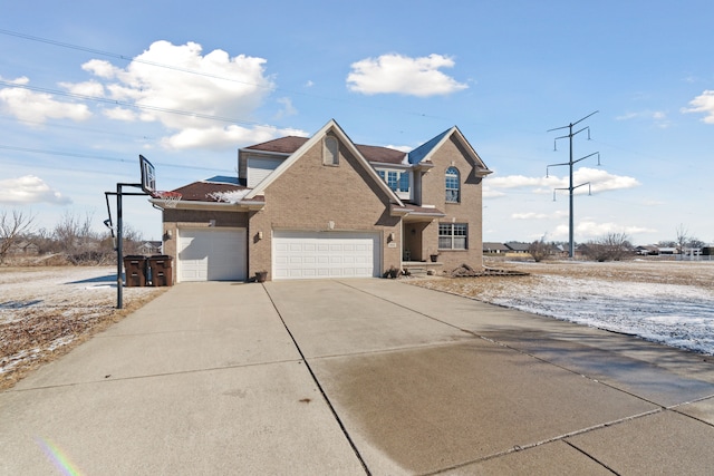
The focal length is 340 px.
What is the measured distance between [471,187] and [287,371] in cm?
2082

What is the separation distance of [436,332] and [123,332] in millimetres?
6308

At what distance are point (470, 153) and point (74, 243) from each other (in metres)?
40.9

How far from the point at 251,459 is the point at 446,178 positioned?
21.5 meters

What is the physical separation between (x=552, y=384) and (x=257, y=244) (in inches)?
531

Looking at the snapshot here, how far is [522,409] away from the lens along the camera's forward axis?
3650 millimetres

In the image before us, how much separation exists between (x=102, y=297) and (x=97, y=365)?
763cm

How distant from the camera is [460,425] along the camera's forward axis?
3.33 m

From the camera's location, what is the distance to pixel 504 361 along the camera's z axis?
16.9ft

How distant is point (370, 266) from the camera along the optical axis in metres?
17.8

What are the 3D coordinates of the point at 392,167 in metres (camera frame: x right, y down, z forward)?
(2.25, -4.50, 21.66)

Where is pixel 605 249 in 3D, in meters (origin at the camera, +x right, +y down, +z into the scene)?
(35.75, 1.61, 48.72)

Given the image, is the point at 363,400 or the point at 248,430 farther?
the point at 363,400

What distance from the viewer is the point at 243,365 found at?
497cm

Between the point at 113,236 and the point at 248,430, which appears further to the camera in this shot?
the point at 113,236

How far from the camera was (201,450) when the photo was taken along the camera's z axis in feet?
9.57

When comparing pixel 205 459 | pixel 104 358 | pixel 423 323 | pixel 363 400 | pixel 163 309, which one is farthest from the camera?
pixel 163 309

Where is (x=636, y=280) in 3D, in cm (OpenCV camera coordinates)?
(1495, 227, 1809)

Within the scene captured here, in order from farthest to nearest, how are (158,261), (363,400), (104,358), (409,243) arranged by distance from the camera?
(409,243), (158,261), (104,358), (363,400)

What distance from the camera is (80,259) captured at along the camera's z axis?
30.5m

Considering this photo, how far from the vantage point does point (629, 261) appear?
4612 centimetres

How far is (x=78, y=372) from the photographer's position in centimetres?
468

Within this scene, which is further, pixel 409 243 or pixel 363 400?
pixel 409 243
